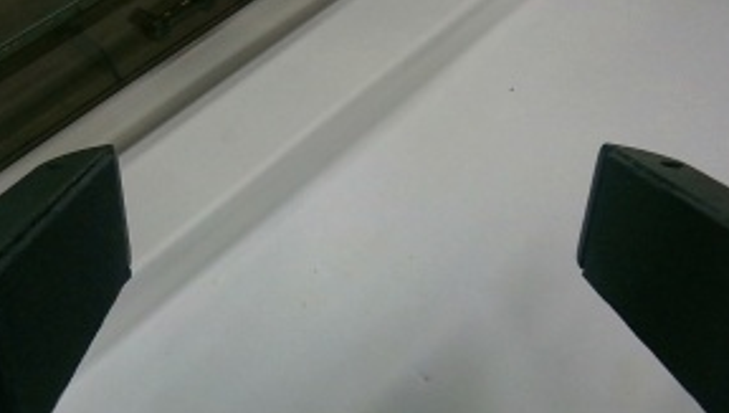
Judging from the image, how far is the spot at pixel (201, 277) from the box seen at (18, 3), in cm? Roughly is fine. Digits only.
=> 12
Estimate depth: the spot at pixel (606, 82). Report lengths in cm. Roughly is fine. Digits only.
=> 19
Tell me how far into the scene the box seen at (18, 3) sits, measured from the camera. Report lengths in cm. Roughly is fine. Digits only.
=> 19
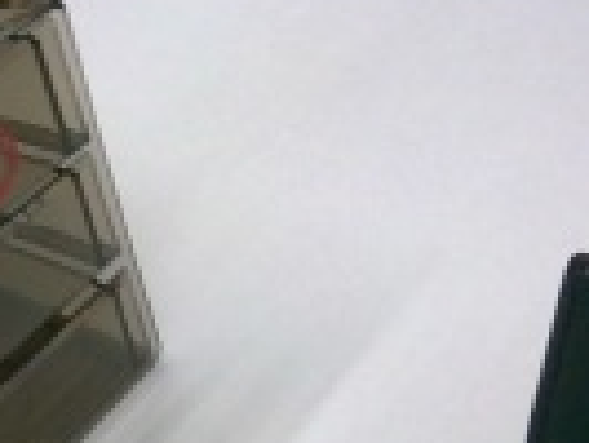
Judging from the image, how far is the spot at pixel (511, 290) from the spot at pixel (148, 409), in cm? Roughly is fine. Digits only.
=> 10
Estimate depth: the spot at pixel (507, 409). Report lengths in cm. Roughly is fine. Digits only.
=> 24
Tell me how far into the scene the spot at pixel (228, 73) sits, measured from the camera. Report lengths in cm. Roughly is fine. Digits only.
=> 38
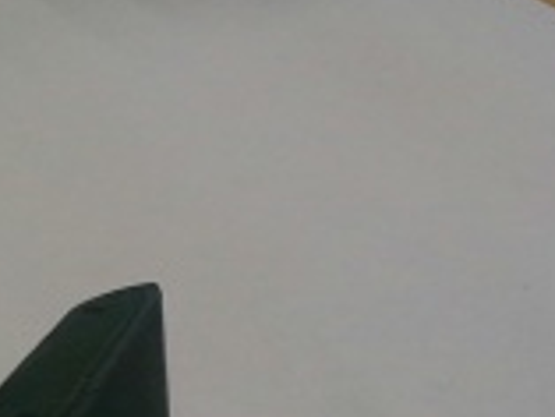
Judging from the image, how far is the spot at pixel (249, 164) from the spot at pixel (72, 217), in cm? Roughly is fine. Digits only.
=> 6
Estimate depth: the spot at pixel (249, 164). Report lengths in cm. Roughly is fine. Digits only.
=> 25
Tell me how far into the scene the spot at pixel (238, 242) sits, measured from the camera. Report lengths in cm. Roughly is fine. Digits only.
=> 22
